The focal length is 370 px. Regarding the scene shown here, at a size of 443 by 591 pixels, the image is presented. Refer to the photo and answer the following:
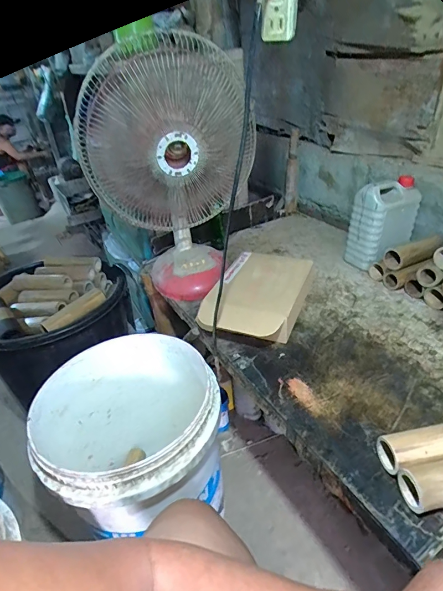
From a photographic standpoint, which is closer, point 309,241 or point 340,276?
point 340,276

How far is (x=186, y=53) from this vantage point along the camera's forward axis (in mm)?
724

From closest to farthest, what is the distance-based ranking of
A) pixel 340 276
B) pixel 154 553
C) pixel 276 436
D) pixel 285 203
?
1. pixel 154 553
2. pixel 340 276
3. pixel 276 436
4. pixel 285 203

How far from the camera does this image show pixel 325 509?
3.398ft

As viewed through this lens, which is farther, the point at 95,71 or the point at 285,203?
the point at 285,203

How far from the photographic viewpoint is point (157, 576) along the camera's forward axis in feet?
1.057

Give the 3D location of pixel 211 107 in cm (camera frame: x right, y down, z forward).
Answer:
(-2.1, -38.2, 75.7)

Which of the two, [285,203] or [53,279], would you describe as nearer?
[53,279]

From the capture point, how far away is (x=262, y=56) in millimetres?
1330

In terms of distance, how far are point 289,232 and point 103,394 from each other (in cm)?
80.3

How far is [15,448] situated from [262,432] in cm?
86.3

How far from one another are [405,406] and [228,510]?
0.652 metres

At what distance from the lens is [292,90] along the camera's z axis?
1377 mm

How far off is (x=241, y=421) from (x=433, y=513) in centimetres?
86.8

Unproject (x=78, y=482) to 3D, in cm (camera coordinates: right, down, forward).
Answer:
(-25.4, 33.3, 66.2)

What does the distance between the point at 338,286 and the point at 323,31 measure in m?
0.749

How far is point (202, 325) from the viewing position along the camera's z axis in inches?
34.12

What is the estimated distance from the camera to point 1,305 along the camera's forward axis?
106.2 centimetres

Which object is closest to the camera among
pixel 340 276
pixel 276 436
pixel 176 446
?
pixel 176 446

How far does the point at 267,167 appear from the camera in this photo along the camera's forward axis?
1712mm

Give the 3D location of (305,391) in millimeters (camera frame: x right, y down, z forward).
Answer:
(162, 183, 713)

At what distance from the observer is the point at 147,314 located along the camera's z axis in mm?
1420

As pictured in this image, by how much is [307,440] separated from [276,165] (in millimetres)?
1379
